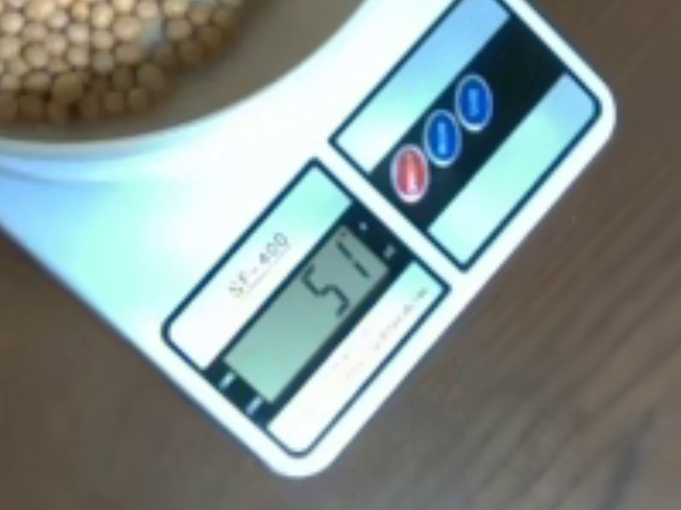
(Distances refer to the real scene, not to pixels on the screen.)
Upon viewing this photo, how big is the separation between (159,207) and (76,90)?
0.040 meters

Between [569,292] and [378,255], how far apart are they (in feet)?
0.218

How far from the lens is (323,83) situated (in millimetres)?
324

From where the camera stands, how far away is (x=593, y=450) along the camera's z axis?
1.121 feet

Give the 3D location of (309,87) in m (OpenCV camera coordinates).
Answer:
(-0.009, -0.047, 0.323)

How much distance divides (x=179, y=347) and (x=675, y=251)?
16.0 cm

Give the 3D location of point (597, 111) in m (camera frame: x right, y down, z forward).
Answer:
(0.075, -0.042, 0.344)

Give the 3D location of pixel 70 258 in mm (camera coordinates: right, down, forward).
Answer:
(-74, 1, 302)

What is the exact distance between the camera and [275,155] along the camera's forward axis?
1.044ft

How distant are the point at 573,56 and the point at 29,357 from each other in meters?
0.184

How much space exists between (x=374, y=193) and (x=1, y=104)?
106mm

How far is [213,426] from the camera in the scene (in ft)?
1.061

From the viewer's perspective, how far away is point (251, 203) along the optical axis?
1.033 feet

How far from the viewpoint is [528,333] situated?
1.131ft

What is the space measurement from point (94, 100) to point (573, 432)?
17.2cm

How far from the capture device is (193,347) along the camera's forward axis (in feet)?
1.005

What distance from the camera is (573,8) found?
366 mm

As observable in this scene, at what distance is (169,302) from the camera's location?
0.306 metres
